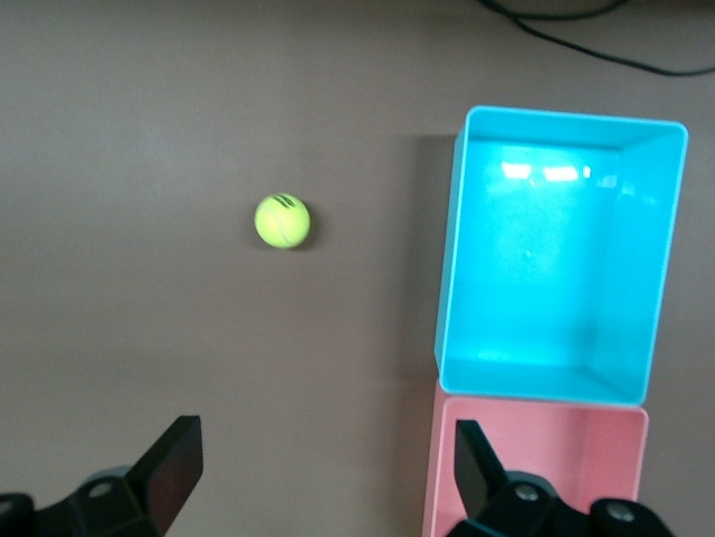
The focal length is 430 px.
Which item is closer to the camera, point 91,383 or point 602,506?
point 602,506

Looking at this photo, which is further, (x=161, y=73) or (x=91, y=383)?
(x=91, y=383)

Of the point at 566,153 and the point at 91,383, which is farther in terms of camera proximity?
the point at 91,383

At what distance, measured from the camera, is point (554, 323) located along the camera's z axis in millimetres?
588

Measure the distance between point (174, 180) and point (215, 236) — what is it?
90 mm

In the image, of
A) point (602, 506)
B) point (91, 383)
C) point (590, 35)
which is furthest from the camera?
point (91, 383)

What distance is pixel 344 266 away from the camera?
58.1 centimetres

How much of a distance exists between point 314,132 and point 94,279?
0.359m

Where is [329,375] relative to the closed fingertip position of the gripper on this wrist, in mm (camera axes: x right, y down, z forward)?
(-32, 85, 433)

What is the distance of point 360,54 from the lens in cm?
55.2

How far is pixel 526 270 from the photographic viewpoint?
0.581 metres

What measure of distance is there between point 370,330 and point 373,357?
38 millimetres

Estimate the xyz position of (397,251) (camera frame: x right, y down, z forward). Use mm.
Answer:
(49, -26, 579)

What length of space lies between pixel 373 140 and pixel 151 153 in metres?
0.294

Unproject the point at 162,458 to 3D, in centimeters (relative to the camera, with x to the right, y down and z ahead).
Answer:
(-5.6, 5.3, 12.1)

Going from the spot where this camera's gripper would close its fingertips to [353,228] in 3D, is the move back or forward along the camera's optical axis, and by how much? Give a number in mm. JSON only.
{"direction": "forward", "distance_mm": 412}

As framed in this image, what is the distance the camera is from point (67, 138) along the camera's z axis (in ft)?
1.857

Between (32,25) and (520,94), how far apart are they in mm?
632

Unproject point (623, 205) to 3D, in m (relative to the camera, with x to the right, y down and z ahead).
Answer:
(0.340, -0.084, 0.553)

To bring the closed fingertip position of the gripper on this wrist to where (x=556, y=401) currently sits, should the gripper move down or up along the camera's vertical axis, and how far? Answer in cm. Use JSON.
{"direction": "down", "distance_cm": 9.1}

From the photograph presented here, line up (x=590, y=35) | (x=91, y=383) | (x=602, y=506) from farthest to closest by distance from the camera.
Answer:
(x=91, y=383), (x=590, y=35), (x=602, y=506)

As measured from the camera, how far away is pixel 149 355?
1.955 feet

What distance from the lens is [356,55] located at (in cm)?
55.2

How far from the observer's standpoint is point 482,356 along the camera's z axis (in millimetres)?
595

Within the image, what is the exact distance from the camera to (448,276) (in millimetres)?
512

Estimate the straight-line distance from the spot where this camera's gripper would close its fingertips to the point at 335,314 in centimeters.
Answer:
42.5

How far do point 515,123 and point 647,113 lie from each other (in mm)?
208
